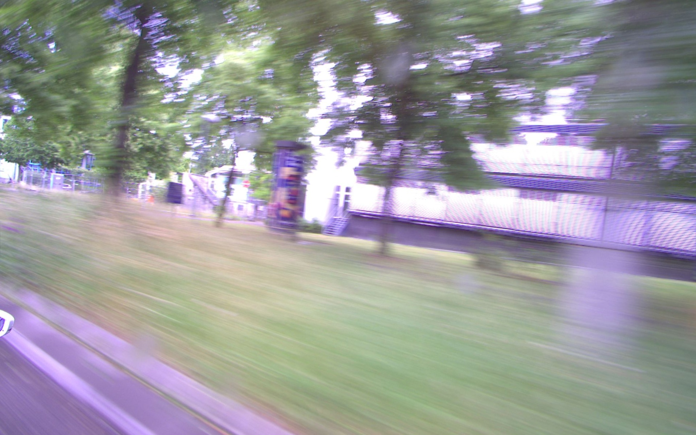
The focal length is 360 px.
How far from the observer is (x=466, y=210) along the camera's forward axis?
84.3 feet

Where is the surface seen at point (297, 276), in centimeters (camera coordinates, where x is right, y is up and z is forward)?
(-72, -65, 495)

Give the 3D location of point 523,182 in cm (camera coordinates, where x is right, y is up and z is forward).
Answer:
(1169, 292, 2400)

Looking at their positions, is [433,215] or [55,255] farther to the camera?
[433,215]

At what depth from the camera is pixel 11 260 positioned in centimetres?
399

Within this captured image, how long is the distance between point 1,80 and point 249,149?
1041 cm

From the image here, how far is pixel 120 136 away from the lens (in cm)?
572

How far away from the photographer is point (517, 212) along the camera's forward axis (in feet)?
79.6

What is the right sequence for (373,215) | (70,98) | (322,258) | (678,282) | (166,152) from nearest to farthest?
1. (322,258)
2. (70,98)
3. (678,282)
4. (373,215)
5. (166,152)

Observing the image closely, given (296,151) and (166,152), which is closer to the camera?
(296,151)

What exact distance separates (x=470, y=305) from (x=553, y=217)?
846 inches

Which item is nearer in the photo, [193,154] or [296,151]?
[296,151]

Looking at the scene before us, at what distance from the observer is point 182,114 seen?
28.6 feet

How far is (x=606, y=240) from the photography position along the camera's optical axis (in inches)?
136

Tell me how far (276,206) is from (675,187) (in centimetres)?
1341

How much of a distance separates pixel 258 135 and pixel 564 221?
64.1 feet

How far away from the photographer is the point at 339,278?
5.11m

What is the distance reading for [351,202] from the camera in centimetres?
2983

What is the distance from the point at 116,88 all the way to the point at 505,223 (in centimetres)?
2380

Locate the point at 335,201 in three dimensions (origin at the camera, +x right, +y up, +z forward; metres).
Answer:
(-1.21, 2.20, 31.24)

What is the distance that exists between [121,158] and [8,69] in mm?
7395

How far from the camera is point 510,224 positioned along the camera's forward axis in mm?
24429

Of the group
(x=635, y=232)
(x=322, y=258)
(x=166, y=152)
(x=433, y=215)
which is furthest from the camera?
(x=166, y=152)
